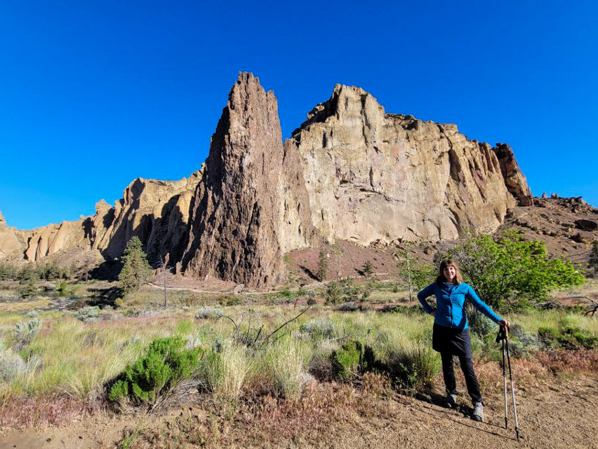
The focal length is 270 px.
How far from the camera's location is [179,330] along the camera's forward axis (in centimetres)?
759

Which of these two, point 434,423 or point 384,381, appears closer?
point 434,423

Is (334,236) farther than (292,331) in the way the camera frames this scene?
Yes

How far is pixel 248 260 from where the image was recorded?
38.0m

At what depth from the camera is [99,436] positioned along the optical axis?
9.24ft

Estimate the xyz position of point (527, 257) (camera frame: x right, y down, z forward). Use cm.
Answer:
(707, 102, 847)

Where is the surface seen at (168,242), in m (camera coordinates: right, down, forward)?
(-27.34, 3.78, 57.65)

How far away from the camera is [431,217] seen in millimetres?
67150

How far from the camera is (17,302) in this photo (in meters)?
31.7

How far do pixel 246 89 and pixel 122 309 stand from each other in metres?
38.1

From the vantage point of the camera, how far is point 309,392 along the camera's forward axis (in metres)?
3.75

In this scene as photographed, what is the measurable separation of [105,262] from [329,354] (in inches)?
3174

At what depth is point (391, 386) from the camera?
405cm

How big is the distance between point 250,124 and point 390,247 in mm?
39684

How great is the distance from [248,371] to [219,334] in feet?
7.87

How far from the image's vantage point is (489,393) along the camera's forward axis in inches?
157

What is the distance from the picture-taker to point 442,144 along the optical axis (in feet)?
243

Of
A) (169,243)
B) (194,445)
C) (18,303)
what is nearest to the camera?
(194,445)

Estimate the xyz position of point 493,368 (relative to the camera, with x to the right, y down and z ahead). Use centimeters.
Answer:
(335, 248, 472)

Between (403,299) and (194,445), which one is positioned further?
(403,299)

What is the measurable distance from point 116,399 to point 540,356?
725cm

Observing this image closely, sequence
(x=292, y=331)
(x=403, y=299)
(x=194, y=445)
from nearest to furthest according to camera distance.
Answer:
(x=194, y=445) < (x=292, y=331) < (x=403, y=299)

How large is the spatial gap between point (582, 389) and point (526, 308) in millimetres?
8224
